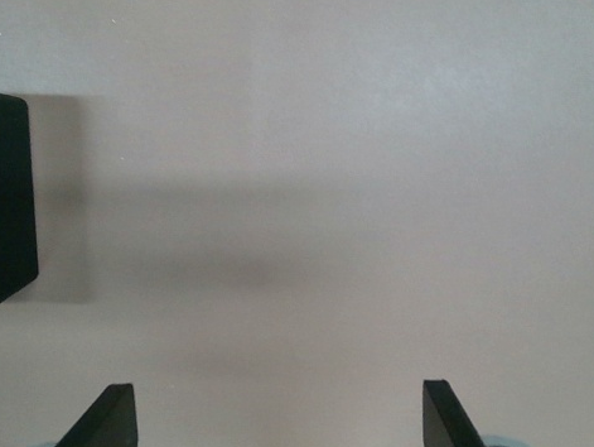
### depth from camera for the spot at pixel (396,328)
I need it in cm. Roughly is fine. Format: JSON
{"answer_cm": 58}

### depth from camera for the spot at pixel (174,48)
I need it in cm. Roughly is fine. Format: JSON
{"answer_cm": 55}

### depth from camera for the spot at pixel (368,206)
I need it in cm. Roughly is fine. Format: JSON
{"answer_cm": 56}

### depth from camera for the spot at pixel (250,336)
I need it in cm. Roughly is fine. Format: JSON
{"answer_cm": 60}

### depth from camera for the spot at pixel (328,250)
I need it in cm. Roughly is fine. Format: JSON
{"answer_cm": 57}

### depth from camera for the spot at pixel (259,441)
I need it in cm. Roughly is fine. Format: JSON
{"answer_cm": 63}

